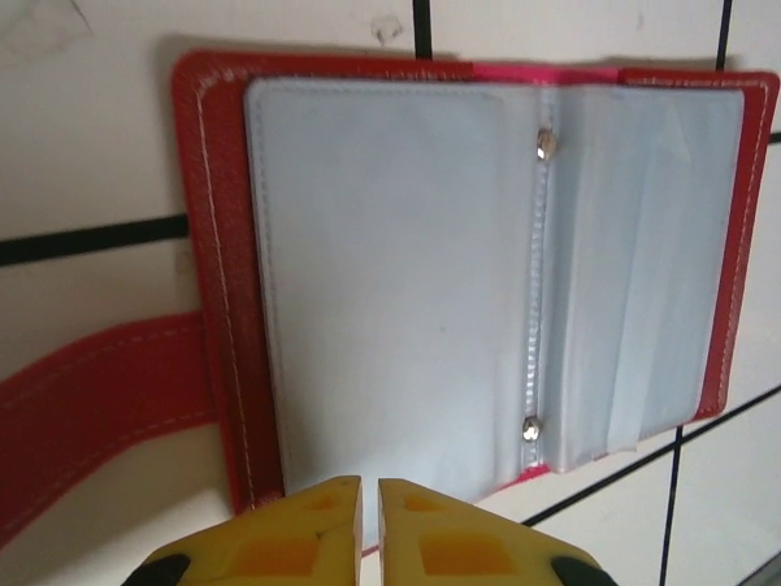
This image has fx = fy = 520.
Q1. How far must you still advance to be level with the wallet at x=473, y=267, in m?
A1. 0.03 meters

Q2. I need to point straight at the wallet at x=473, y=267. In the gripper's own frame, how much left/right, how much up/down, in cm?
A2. 2 centimeters right, 3 centimeters up

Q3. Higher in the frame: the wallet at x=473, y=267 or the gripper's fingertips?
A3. the wallet at x=473, y=267

